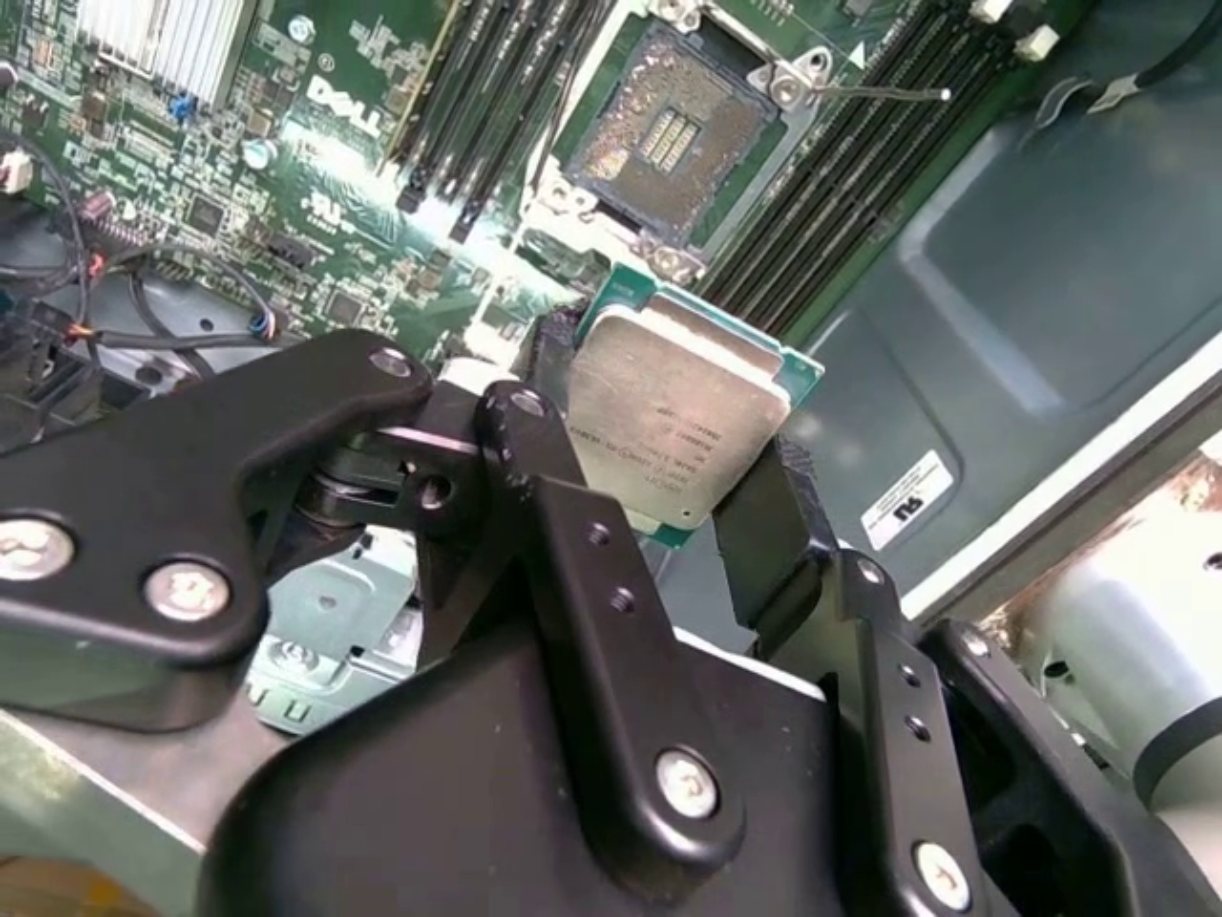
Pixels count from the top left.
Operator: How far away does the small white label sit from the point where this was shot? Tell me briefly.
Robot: It's roughly 21.7 cm from the lens.
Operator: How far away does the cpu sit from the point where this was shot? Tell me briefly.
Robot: It's roughly 14.7 cm from the lens.
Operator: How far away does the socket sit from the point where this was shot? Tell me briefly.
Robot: It's roughly 26.0 cm from the lens.
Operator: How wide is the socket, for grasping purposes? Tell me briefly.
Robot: Somewhere near 4.8 cm.
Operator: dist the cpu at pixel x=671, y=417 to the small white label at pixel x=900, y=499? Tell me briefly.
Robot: The distance is about 10.2 cm.
